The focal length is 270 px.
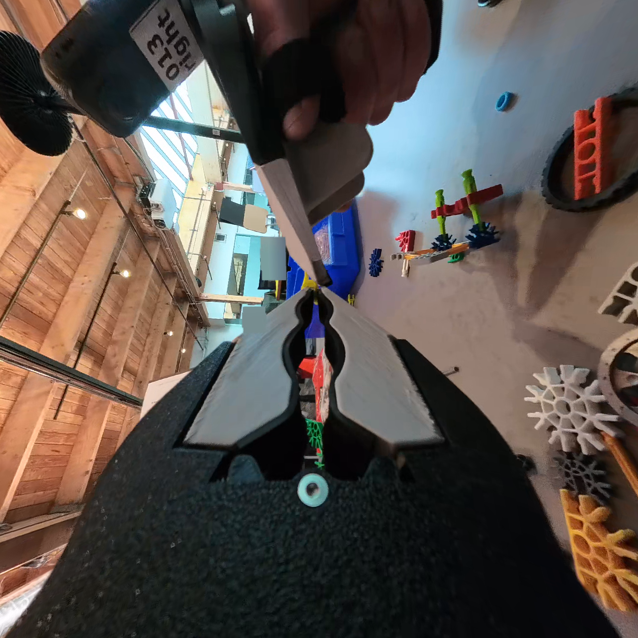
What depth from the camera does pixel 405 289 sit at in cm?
28.7

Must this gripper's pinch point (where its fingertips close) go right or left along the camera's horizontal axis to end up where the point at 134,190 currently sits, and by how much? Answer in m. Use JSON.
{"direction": "left", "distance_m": 3.054}

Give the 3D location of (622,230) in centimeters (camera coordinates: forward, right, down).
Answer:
(11.0, 12.5, -3.6)

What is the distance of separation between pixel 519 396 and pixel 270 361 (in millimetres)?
145

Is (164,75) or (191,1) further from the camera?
(164,75)

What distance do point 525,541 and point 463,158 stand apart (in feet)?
0.793

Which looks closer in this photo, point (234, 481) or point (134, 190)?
point (234, 481)

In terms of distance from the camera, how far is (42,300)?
10.162ft

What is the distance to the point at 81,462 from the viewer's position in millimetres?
3688

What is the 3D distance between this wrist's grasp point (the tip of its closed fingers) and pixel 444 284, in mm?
125

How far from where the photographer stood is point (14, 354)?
91.45 inches

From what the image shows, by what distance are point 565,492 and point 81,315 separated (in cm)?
448.5

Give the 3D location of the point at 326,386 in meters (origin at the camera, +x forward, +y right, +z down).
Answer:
(0.589, 0.017, 0.148)

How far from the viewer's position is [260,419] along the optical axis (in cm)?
6.8

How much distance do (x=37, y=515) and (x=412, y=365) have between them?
516.4cm

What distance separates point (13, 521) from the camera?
113.38 inches

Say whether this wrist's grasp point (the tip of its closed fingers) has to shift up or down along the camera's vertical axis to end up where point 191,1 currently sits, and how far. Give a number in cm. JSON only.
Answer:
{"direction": "up", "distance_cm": 12.0}

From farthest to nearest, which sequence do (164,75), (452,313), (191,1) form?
(452,313) → (164,75) → (191,1)

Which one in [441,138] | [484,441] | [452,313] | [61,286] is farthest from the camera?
[61,286]

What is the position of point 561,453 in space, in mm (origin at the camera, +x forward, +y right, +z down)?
(123, 111, 62)

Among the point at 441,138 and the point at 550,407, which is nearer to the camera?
the point at 550,407

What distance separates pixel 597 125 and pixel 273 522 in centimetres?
18.1

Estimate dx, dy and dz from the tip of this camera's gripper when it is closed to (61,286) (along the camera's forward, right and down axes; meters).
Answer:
(3.218, -3.240, -0.397)

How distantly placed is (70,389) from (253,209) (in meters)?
3.534

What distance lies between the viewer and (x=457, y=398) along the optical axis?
7.4 cm

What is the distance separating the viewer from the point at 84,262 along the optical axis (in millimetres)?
3671

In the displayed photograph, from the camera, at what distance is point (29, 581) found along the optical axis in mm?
2592
